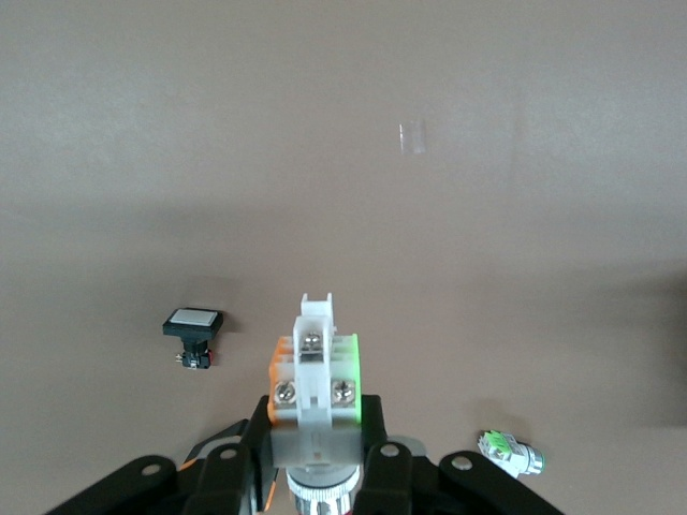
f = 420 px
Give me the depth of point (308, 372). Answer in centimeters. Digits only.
13.1
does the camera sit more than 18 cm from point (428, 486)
No.
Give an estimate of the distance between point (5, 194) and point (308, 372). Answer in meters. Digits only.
0.435
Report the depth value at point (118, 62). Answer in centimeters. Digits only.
37.5
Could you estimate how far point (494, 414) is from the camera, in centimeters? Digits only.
44.9
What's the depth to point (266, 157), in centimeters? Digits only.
39.2
